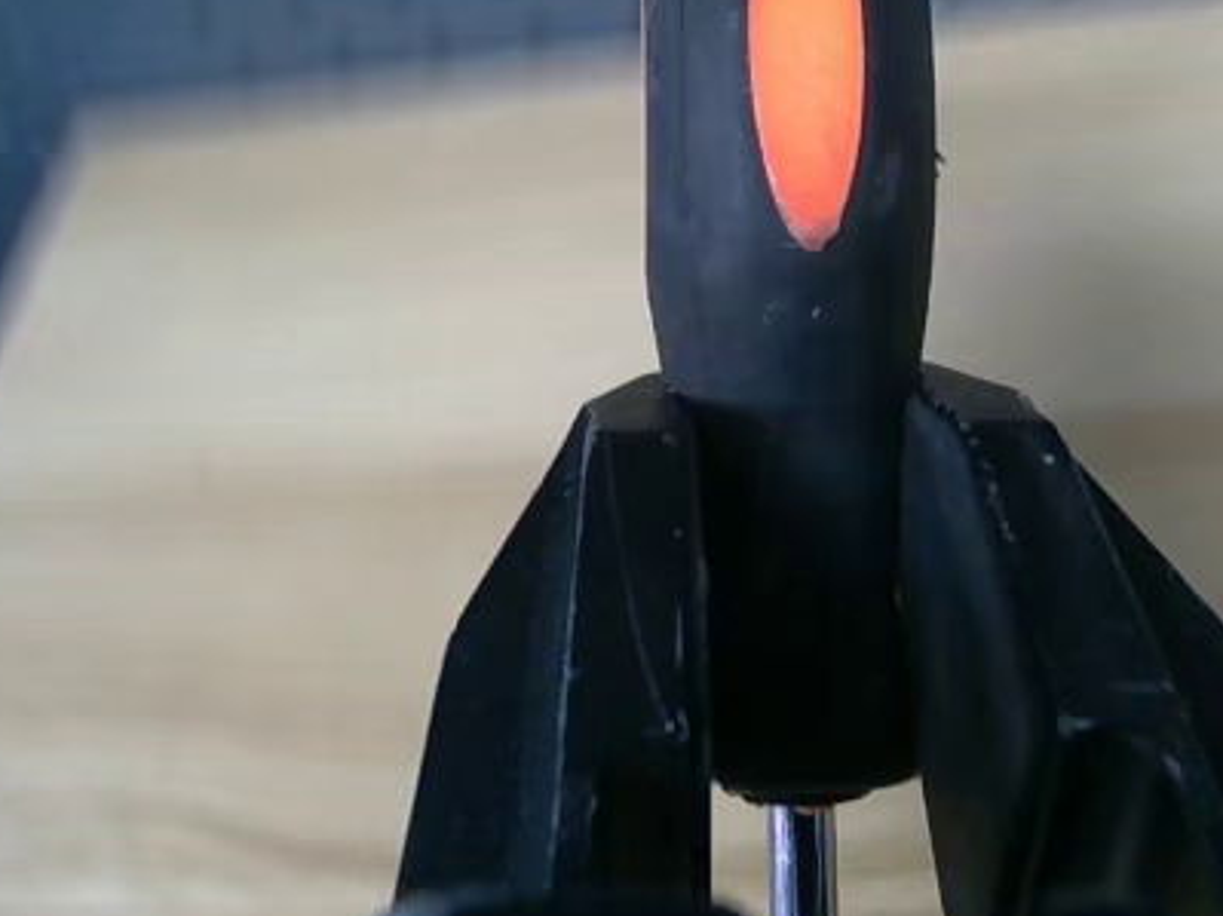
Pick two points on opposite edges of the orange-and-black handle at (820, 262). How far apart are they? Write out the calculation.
Actual size: about 2.1 cm
Endpoints: (648, 265), (929, 261)
Size in the image = sqrt((929 - 648)^2 + (265 - 261)^2) = 281 px
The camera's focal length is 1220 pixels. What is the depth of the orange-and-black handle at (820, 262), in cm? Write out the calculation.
Distance = focal length * actual size / size in the image = 1220 * 2.1 / 281 = 9.1 cm
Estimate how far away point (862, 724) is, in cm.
8.7
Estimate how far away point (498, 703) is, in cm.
6.8
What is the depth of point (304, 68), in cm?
30.1
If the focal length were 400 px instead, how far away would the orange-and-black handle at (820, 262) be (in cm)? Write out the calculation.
Distance = focal length * actual size / size in the image = 400 * 2.1 / 281 = 3.0 cm
